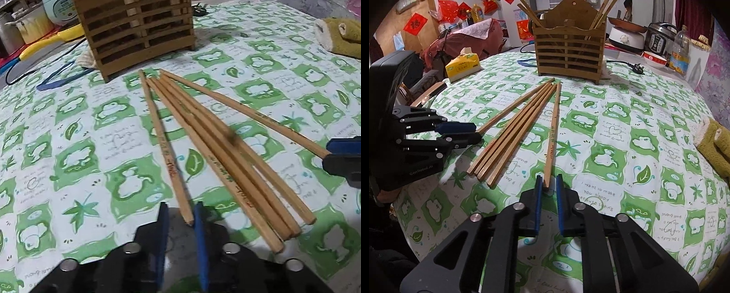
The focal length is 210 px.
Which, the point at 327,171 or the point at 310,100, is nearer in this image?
the point at 327,171

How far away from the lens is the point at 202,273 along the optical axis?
0.225ft

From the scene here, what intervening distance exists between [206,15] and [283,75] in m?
0.29

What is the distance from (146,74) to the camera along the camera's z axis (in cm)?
24.7

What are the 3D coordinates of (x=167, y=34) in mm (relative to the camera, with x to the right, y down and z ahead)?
(-18, -155, 258)

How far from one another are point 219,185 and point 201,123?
58 millimetres

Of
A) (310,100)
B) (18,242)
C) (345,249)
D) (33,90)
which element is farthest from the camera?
(33,90)

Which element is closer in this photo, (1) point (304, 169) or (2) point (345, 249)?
(2) point (345, 249)

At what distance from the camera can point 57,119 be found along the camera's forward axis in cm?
21.2

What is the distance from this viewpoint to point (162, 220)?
0.10 metres

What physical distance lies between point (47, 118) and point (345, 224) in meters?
0.31

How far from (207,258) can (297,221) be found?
7.3cm

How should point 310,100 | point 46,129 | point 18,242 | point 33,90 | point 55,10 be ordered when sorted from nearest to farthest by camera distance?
point 18,242 < point 310,100 < point 46,129 < point 33,90 < point 55,10

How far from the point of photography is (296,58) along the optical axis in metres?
0.24

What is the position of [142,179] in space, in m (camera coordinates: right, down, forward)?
(-0.028, 0.023, 0.146)

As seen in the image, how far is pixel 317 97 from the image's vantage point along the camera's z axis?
0.594 ft

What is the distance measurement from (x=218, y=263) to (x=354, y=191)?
0.406 ft

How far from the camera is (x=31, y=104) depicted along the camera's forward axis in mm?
253

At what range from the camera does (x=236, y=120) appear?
0.17 metres

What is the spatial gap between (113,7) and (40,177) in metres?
0.20

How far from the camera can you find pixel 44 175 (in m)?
0.16

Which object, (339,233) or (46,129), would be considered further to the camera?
(46,129)

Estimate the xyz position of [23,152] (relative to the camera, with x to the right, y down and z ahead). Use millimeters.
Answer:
(-179, 4, 186)
